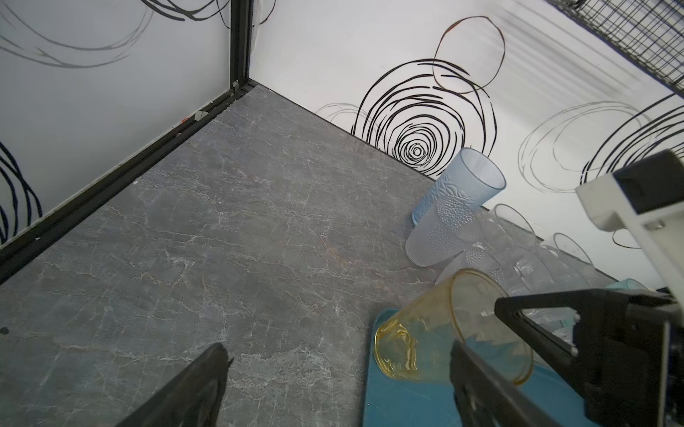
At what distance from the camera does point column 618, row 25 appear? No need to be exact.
Approx. 36 centimeters
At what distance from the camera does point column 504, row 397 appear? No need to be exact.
Approx. 7 centimeters
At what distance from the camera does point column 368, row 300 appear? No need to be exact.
Approx. 33 centimeters
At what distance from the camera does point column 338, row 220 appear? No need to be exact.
Approx. 39 centimeters
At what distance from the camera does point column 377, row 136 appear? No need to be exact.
Approx. 58 centimeters
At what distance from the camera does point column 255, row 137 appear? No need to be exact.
Approx. 42 centimeters
